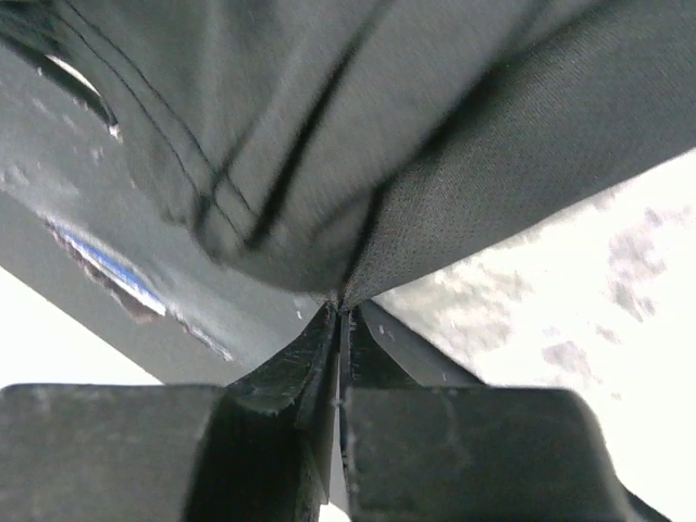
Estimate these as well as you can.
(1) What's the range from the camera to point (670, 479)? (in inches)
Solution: roughly 5.5 inches
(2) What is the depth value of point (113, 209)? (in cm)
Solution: roughly 16.7 centimetres
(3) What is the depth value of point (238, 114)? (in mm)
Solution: roughly 123 millimetres
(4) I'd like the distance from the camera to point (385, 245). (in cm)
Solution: roughly 12.1 centimetres
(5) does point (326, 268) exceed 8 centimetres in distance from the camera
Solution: yes
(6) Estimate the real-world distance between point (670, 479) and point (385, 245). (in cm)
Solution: roughly 12.5 centimetres
